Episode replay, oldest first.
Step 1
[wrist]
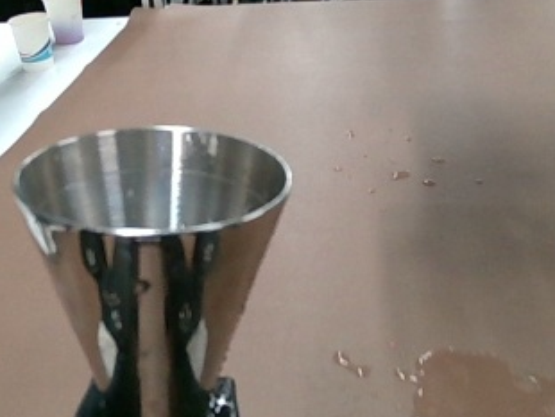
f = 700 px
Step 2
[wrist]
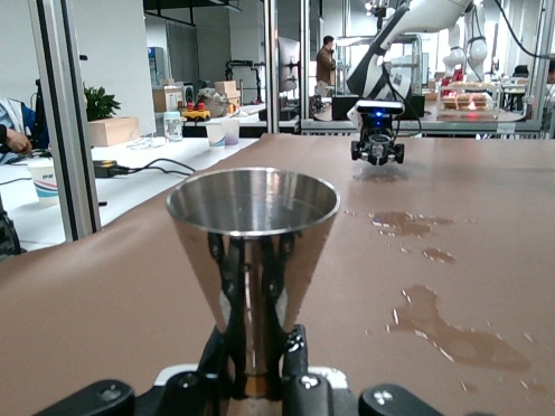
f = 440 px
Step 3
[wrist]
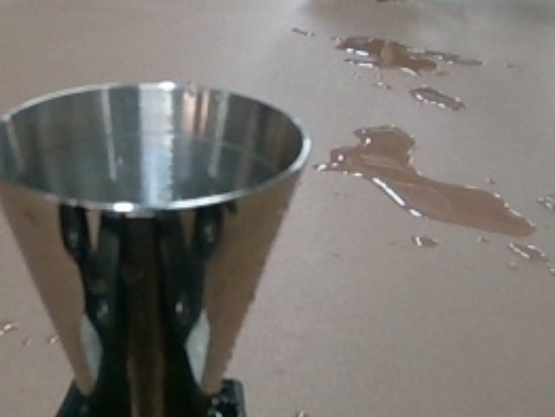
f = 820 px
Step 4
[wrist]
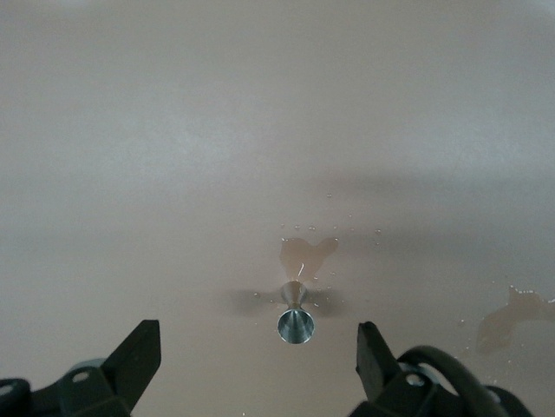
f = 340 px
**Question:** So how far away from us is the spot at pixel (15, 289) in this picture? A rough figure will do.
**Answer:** 553 millimeters.

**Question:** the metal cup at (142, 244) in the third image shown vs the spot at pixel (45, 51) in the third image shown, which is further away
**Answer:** The spot at pixel (45, 51) in the third image shown.

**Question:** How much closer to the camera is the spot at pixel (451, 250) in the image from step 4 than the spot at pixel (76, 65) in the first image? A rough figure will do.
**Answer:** 591 millimeters.

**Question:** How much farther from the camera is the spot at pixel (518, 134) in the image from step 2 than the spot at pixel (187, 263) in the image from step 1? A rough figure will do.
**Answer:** 2014 millimeters.

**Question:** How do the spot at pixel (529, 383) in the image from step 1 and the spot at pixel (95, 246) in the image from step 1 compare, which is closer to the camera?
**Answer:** The spot at pixel (95, 246) in the image from step 1.

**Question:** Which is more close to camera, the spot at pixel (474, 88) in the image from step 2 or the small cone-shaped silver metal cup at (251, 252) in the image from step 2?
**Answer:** The small cone-shaped silver metal cup at (251, 252) in the image from step 2.

